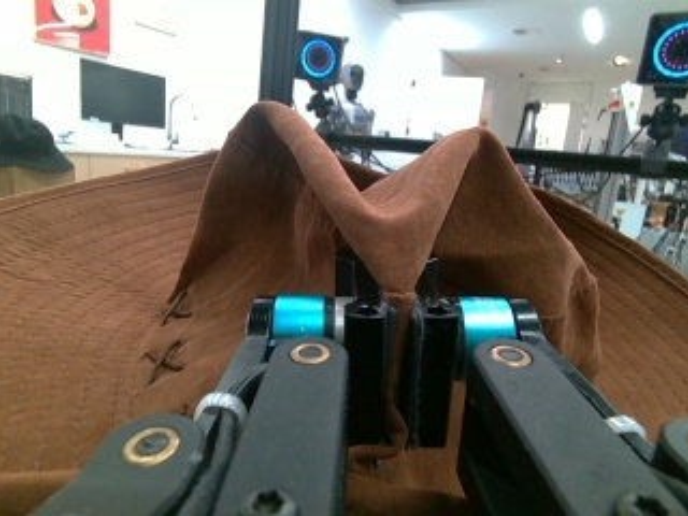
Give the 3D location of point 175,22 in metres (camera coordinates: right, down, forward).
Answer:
(-1.318, -1.838, 3.599)

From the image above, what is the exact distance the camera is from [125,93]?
326.0 cm

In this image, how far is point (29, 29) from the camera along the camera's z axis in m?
2.79

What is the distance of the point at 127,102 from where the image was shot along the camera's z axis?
10.793 feet

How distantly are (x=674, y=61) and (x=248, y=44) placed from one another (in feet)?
13.02

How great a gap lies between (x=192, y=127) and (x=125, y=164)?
108.1cm

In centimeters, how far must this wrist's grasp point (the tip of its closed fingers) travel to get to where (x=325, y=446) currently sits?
6.1

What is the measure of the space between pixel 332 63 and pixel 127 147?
2.17 meters

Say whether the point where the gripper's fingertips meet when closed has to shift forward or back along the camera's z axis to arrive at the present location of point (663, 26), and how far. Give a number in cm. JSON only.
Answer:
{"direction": "forward", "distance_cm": 78.1}

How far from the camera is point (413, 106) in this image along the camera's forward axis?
5.38 m

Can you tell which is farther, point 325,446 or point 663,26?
point 663,26

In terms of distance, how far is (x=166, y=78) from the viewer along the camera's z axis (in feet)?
11.86

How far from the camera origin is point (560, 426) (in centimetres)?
5.9

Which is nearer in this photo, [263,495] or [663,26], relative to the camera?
[263,495]

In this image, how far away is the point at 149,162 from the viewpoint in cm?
305.5

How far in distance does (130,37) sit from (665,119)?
11.432ft

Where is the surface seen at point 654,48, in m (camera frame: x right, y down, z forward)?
(0.601, -0.406, 0.907)

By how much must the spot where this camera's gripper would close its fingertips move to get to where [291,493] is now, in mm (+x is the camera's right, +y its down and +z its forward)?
(-13, 17, -65)

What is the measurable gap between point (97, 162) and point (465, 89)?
3.98 meters

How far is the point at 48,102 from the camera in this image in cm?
292.6

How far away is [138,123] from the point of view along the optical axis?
3387 millimetres

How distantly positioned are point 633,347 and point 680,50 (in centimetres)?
95.3

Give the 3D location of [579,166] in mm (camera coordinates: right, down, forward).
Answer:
(555, -216, 1107)
